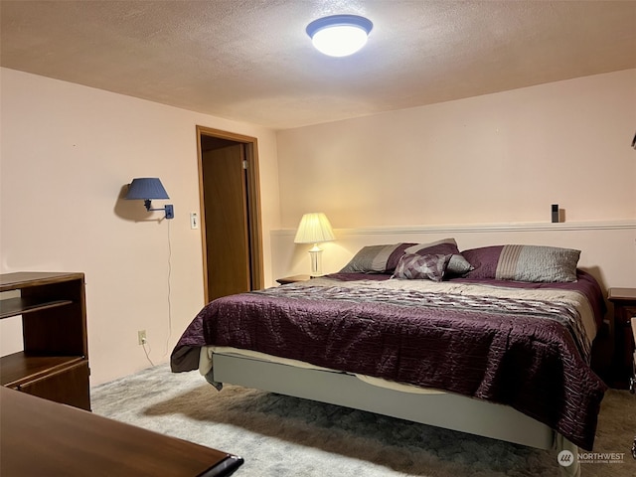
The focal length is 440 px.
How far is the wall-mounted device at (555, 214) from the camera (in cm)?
338.9
